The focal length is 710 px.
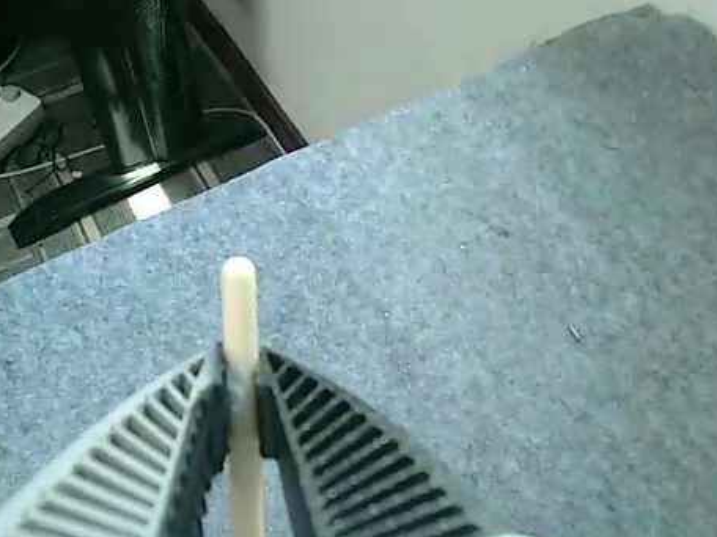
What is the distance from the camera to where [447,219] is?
449 millimetres

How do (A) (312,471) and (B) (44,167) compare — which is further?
(B) (44,167)

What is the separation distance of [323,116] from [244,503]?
1129 millimetres

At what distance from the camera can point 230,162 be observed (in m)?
1.354

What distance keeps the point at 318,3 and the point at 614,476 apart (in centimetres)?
86.4

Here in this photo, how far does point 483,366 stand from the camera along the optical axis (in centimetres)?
40.3

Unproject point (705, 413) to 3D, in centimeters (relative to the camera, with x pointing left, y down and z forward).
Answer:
(-19.1, 8.0, 41.2)

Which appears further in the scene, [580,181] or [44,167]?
[44,167]

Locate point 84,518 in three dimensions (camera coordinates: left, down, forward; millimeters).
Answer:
(34, 31, 86)

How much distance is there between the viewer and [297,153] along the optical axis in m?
0.464

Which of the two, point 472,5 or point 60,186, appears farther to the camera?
point 60,186

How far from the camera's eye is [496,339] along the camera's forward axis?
41.3cm

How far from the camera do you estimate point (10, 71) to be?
1.447 metres

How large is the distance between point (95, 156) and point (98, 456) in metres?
1.371

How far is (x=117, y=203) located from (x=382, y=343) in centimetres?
102.4

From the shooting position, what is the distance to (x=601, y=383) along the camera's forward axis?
412 millimetres

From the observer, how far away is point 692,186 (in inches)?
19.23
